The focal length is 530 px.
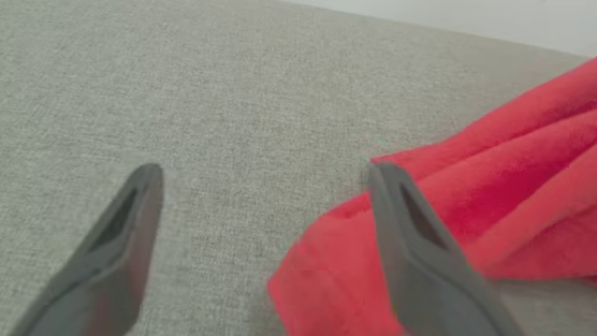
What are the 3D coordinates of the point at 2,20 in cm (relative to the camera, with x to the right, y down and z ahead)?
(-18.2, -9.1, 30.3)

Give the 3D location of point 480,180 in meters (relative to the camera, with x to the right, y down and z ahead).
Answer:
(0.068, 0.005, 0.197)

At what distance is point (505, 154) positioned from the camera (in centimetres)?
20.4

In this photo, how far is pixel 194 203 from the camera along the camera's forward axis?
8.23 inches

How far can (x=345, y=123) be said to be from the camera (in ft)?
0.878

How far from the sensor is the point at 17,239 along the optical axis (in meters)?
0.182

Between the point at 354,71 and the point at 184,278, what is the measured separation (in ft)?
0.598

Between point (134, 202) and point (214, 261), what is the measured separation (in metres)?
0.101

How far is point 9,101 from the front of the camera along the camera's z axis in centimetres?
23.9

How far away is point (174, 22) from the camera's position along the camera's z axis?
33.6cm

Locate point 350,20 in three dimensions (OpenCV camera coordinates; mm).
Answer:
(39, -111, 394)

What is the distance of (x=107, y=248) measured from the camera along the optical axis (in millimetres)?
82

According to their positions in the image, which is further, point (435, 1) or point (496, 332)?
point (435, 1)

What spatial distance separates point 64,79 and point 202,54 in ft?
0.264

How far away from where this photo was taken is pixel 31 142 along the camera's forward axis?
0.722ft

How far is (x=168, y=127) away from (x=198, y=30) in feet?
0.369

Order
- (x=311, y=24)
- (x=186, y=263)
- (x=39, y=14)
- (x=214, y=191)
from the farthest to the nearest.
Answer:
1. (x=311, y=24)
2. (x=39, y=14)
3. (x=214, y=191)
4. (x=186, y=263)

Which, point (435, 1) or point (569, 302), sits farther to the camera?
point (435, 1)

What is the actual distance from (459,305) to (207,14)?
0.318 m

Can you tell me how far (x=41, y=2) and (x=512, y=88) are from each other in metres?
0.314

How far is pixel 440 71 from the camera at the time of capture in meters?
0.339

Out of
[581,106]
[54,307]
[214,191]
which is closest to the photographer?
[54,307]

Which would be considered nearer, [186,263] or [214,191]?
[186,263]
